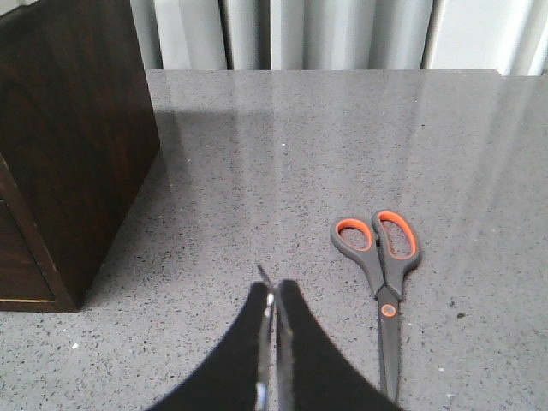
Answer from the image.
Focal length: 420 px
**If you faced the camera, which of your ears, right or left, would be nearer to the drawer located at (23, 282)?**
Right.

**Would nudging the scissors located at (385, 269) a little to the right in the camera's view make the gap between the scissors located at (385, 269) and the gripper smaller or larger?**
Larger.

